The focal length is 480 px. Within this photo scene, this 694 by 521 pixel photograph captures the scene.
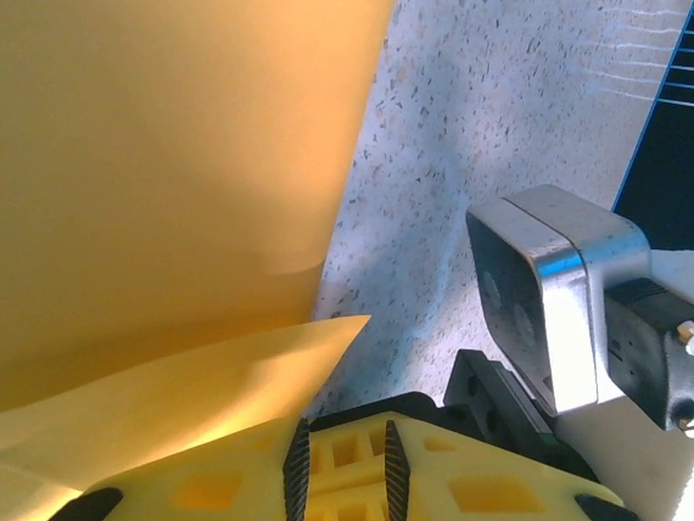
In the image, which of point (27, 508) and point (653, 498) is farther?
point (653, 498)

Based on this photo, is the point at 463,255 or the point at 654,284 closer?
the point at 654,284

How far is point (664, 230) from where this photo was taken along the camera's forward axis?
56.3 cm

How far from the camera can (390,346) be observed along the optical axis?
176mm

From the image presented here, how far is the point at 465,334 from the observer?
9.69 inches

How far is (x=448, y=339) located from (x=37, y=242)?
19.0cm

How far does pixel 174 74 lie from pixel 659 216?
2.074 ft

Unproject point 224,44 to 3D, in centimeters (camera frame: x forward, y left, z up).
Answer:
(7.8, 2.0, 3.6)

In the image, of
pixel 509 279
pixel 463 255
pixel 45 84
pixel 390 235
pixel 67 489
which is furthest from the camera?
pixel 463 255

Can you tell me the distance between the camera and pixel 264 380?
111mm

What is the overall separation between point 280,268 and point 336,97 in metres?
0.04

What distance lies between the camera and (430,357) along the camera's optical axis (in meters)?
0.21

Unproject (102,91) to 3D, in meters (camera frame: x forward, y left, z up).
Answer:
(0.066, 0.034, 0.024)

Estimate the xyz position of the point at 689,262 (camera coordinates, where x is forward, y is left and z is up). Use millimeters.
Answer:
(88, -64, 0)

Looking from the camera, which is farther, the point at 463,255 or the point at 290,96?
the point at 463,255

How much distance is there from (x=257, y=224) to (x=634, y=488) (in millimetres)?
111

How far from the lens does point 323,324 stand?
0.401ft

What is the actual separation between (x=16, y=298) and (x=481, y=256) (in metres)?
0.10

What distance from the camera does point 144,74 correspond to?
0.229 ft

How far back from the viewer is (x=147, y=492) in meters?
0.06

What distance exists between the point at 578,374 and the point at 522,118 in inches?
5.37

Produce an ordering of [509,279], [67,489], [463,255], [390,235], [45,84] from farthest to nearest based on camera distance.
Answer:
[463,255] → [390,235] → [509,279] → [67,489] → [45,84]

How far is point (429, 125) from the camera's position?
0.14m
